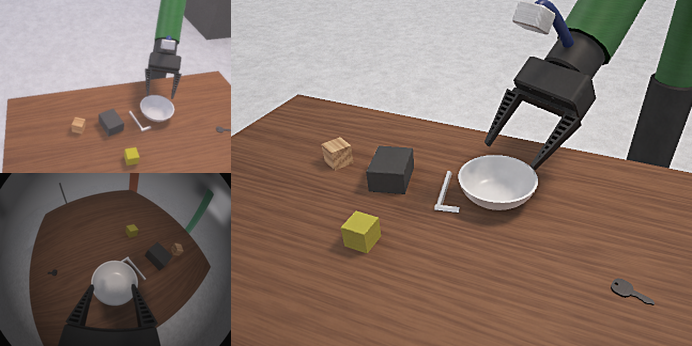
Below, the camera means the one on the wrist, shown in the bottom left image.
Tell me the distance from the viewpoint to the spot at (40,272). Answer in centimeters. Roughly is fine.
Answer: 21 cm
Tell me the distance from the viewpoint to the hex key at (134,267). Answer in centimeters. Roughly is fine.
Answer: 22 cm
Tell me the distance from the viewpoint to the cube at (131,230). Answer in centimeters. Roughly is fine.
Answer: 25 cm
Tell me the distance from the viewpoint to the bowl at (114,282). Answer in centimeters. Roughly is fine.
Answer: 20 cm
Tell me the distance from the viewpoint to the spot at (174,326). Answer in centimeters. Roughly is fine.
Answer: 58 cm
